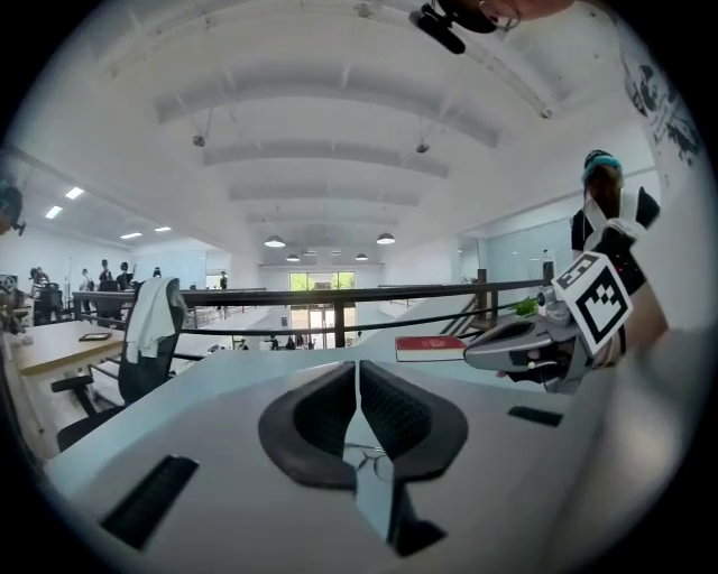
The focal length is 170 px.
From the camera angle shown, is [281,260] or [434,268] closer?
[434,268]

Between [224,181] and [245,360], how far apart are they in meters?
4.883

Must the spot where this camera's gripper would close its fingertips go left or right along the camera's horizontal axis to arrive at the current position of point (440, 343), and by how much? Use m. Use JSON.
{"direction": "right", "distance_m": 0.337}

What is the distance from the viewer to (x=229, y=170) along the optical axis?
2.952 meters

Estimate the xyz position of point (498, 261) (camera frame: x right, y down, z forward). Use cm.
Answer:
(440.0, -64.3, 431.7)

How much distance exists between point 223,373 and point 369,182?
4930mm

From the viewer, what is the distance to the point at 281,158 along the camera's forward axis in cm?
295.0

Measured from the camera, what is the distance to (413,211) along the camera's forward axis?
5.544 m

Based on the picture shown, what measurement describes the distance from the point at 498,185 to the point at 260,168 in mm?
5246

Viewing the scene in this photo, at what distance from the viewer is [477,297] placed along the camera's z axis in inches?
122.07

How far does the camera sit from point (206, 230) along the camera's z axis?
3117mm

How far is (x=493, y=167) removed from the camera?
8.468 feet

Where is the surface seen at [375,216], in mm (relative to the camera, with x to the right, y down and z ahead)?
(660, -2381, 5856)

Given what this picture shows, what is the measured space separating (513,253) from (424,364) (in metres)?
5.496

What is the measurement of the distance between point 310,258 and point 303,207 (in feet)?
5.817

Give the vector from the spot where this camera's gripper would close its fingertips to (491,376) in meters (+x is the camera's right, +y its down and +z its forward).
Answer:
(0.420, 0.245, 0.300)

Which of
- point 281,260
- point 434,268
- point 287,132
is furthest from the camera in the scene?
point 281,260

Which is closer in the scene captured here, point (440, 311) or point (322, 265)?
point (440, 311)

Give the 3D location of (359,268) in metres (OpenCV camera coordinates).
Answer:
(0.093, -0.521, 6.237)

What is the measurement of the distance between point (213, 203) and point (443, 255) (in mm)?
6324

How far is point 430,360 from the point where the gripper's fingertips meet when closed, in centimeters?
60.2

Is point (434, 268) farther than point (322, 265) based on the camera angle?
No

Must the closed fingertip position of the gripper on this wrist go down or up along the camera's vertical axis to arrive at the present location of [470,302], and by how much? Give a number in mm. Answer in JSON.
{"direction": "down", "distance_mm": 358}

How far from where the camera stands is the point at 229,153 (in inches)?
97.61

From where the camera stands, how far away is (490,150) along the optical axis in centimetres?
249.4

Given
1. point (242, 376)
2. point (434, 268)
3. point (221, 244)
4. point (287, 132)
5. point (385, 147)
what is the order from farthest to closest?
point (434, 268)
point (221, 244)
point (385, 147)
point (287, 132)
point (242, 376)

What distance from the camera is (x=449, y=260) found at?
4429 mm
